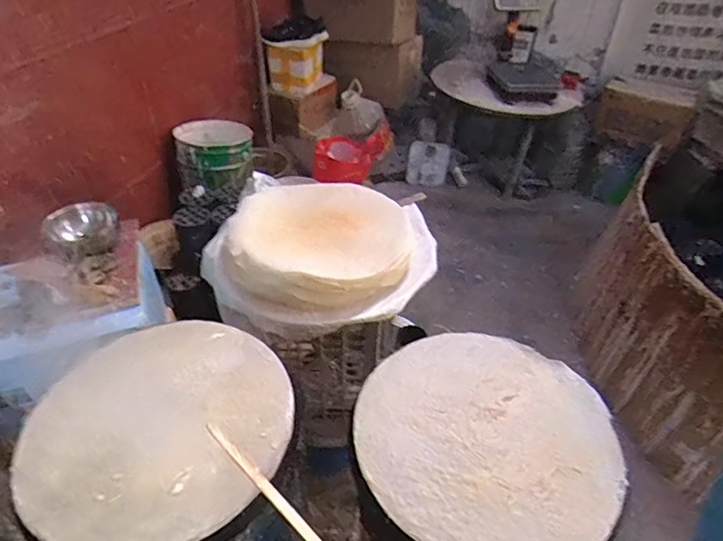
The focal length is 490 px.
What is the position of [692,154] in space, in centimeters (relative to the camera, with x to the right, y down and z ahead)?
(157.8, -55.1, 232.9)

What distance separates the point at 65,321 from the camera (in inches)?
37.51

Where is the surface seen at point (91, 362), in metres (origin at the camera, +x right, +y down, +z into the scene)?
(-0.464, 0.158, 0.839)

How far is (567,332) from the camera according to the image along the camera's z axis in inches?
79.90

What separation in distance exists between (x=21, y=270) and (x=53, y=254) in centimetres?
6.4

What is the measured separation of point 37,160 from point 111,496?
4.073 feet

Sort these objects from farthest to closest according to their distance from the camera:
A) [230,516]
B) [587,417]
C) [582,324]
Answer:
1. [582,324]
2. [587,417]
3. [230,516]

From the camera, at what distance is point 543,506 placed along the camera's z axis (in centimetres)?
65.2

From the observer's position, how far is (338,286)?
36.54 inches

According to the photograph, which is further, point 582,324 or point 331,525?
point 582,324

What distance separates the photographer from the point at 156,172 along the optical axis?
1.973 m

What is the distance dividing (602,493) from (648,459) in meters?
1.173

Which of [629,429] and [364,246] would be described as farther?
[629,429]

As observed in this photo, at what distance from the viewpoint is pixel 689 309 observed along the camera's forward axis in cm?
141.4

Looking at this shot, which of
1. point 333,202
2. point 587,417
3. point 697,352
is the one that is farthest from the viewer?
point 697,352

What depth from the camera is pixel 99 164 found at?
5.587ft

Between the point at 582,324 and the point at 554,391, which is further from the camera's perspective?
the point at 582,324

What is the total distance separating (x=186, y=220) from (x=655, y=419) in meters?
1.578

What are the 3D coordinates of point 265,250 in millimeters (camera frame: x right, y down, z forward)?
(-189, -39, 969)

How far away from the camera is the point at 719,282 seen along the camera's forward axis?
6.598ft

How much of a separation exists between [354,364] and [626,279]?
1185mm

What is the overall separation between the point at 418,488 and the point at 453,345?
27.4cm

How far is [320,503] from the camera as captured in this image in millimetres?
1438
